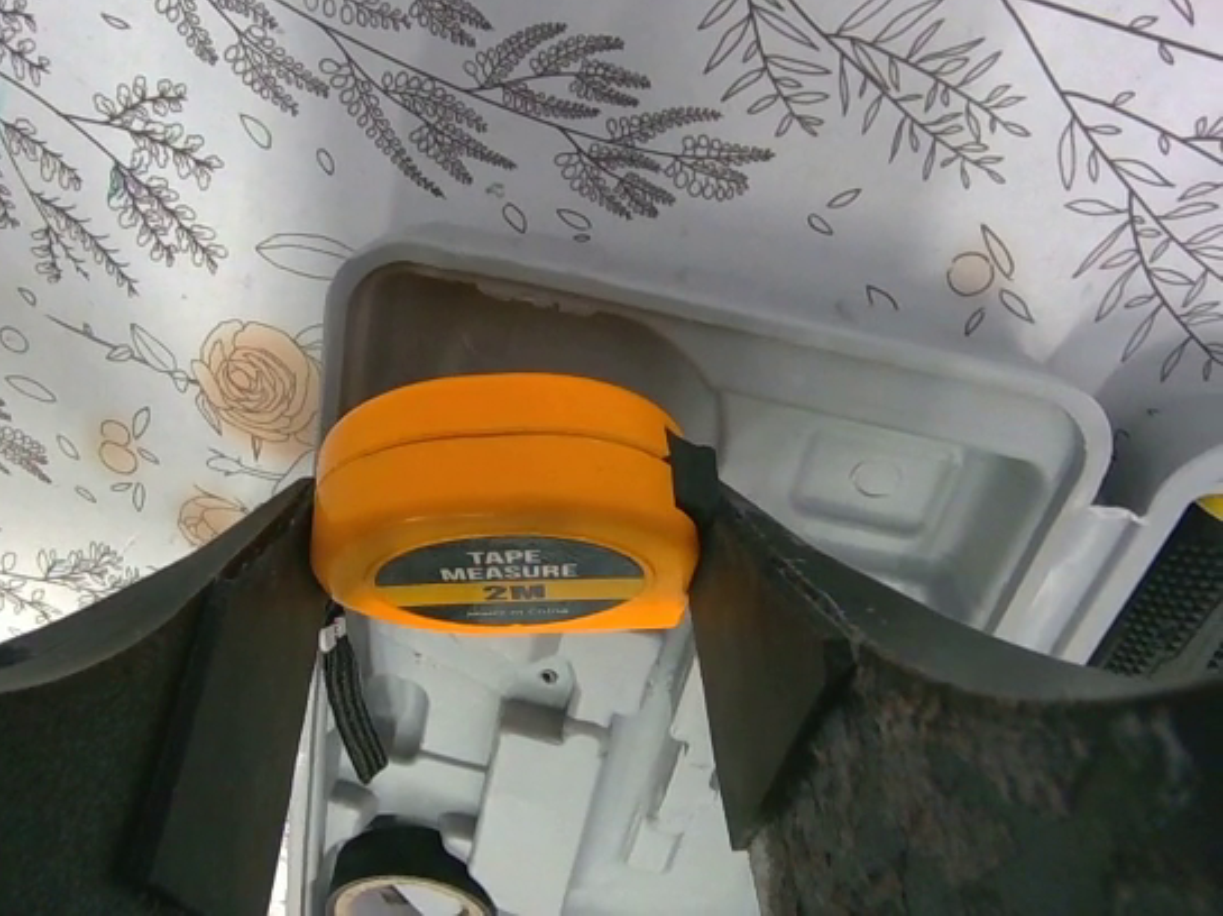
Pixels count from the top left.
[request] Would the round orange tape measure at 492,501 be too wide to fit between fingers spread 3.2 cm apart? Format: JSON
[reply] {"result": true}
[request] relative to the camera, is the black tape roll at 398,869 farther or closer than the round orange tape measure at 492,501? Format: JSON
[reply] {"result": "farther"}
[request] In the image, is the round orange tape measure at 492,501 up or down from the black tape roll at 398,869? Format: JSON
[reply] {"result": "up"}
